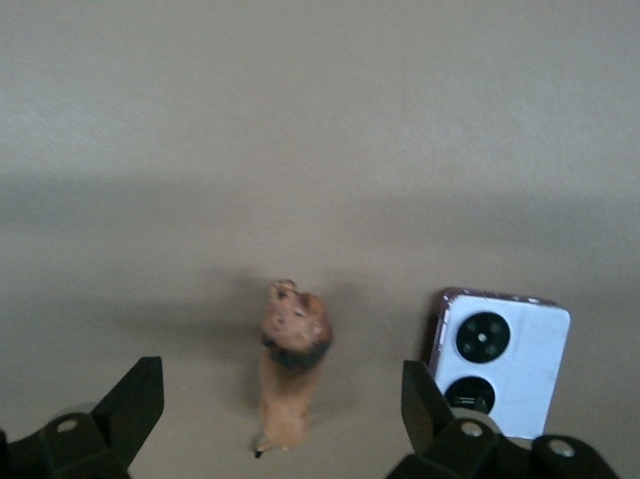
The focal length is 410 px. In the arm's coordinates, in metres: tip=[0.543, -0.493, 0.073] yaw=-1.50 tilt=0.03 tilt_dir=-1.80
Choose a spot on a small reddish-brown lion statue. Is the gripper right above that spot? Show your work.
Small reddish-brown lion statue: pixel (290, 369)
Going straight down, the gripper lands at: (284, 370)
Offset right in the picture ≈ 0.003 m
Offset up in the picture ≈ -0.002 m
Picture right, in the arm's axes = (cos(yaw), sin(yaw)) = (cos(-1.50), sin(-1.50)) = (0.071, -0.997)
Picture up, in the arm's axes = (-sin(yaw), cos(yaw)) = (0.997, 0.071)
Move = offset right × picture right + offset up × picture up = 0.003 × (0.071, -0.997) + (-0.002) × (0.997, 0.071) = (-0.002, -0.003) m
New position = tip + move = (0.543, -0.493) + (-0.002, -0.003) = (0.541, -0.496) m
Distance to move = √((-0.002)² + (-0.003)²) = 0.004 m
Lined up (within 0.02 m)? 0.004 < 0.02, so yes
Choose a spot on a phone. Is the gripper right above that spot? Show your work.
Phone: pixel (500, 365)
Going straight down, the gripper lands at: (284, 370)
Offset right in the picture ≈ 0.124 m
Offset up in the picture ≈ -0.025 m
Picture right, in the arm's axes = (cos(yaw), sin(yaw)) = (cos(-1.50), sin(-1.50)) = (0.071, -0.997)
Picture up, in the arm's axes = (-sin(yaw), cos(yaw)) = (0.997, 0.071)
Move = offset right × picture right + offset up × picture up = 0.124 × (0.071, -0.997) + (-0.025) × (0.997, 0.071) = (-0.016, -0.125) m
New position = tip + move = (0.543, -0.493) + (-0.016, -0.125) = (0.527, -0.618) m
Distance to move = √((-0.016)² + (-0.125)²) = 0.126 m
Lined up (within 0.02 m)? 0.126 ≥ 0.02, so no
